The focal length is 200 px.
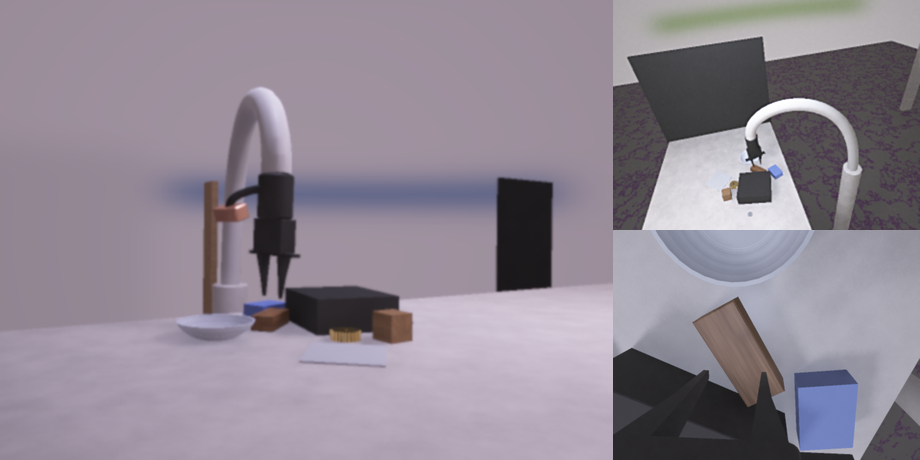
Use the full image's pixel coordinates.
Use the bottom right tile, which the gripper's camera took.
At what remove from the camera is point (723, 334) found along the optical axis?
154 mm

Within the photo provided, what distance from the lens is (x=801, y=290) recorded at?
167 mm

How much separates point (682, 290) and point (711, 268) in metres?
0.038

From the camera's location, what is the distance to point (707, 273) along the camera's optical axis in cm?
14.3

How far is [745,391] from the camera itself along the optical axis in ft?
0.560

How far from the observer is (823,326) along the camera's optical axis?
0.177 m

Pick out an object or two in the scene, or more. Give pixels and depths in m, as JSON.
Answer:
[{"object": "block", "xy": [739, 349], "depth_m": 0.158}, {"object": "box", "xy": [662, 380], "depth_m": 0.165}]

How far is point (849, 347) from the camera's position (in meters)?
0.184

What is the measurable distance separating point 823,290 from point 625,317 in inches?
6.74

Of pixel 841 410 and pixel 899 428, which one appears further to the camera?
pixel 899 428

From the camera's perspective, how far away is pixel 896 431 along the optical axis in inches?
52.05

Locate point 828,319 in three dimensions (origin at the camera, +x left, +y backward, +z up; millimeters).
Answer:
(-53, -175, 22)

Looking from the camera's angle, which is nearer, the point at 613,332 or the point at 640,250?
the point at 640,250

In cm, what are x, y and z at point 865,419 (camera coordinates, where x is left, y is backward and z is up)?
(-10.3, -21.0, -7.7)

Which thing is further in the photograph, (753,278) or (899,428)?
(899,428)

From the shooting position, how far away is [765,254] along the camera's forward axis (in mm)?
149

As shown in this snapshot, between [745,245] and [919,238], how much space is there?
13.2 centimetres

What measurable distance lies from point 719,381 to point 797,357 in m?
0.078
